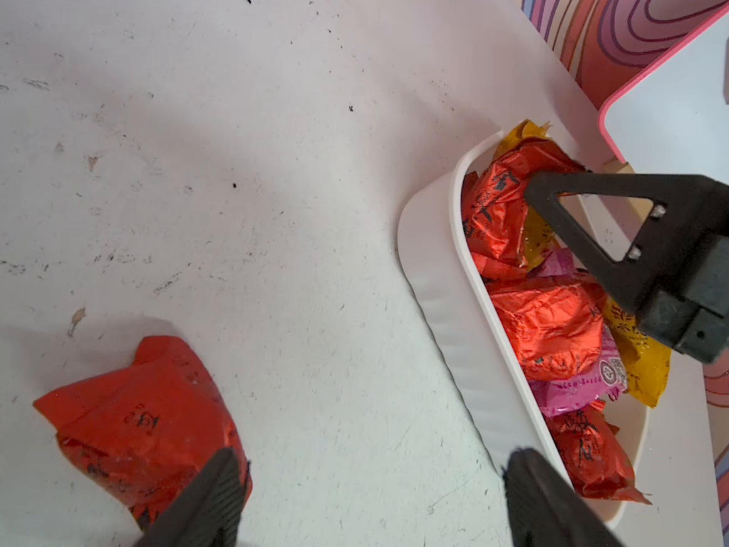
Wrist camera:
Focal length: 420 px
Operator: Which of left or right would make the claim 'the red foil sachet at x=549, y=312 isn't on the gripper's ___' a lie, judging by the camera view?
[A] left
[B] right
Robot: B
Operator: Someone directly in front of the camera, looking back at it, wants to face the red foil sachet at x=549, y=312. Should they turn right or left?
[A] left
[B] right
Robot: A
